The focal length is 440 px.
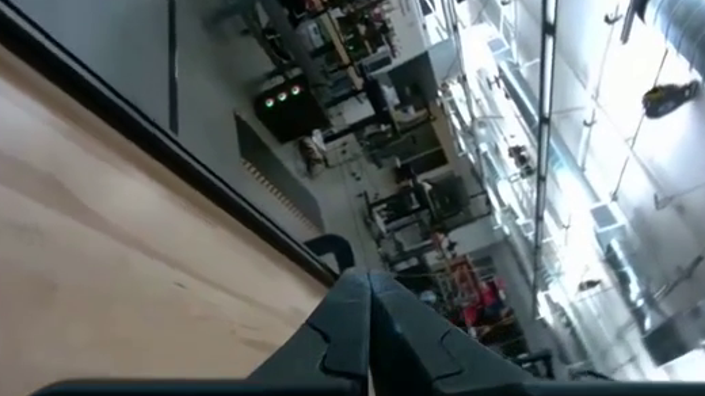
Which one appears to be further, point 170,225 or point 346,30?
point 346,30

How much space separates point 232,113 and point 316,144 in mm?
1308

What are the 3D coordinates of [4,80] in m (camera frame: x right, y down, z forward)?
(-0.212, -0.072, 0.257)

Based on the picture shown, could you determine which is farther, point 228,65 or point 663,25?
point 228,65

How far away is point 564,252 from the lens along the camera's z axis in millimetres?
4368

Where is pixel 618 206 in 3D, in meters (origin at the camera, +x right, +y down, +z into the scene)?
(2.478, 0.087, 4.197)

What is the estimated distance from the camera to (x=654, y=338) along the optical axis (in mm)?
3704

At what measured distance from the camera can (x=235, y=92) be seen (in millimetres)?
3297

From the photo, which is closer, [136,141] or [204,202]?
[136,141]

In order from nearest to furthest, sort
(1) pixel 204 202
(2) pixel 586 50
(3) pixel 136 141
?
(3) pixel 136 141, (1) pixel 204 202, (2) pixel 586 50

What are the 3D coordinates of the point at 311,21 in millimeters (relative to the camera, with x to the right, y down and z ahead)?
(-327, -1377, 3466)

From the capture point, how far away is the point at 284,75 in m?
4.290

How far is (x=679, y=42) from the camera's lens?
7.708 ft

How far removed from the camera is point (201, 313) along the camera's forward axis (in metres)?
0.345

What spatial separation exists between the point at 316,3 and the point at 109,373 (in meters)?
3.414

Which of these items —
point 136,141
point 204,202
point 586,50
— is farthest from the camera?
point 586,50

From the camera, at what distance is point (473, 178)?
15.162 ft

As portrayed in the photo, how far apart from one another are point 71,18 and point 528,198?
4.034 metres

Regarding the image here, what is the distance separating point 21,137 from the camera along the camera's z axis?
0.251 metres

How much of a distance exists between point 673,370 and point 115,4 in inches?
188.77

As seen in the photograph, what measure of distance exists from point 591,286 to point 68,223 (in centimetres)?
477.2

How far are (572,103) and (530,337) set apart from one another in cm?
226.6

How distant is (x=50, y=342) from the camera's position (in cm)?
21.3
